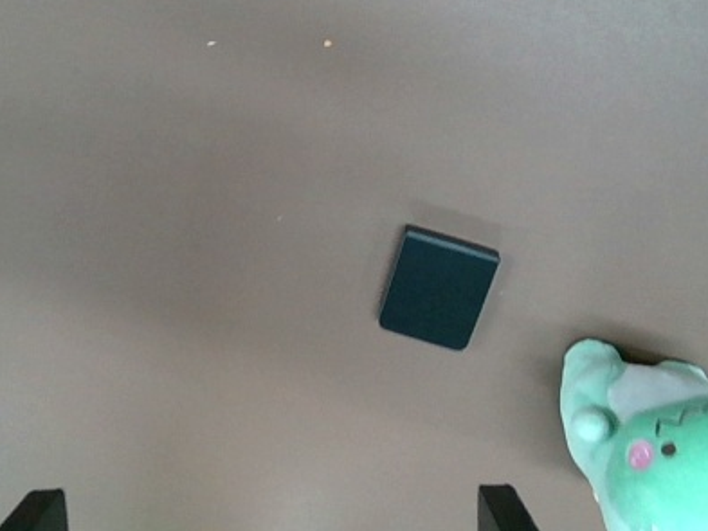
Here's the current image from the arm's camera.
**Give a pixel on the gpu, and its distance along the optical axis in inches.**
not visible

**Between point (326, 63) and point (665, 317), how far is it? [inches]**
12.1

**How much distance lies between point (271, 234) and point (654, 386), point to point? [inches]**
11.3

**Locate the green plush toy with one point.**
(683, 477)

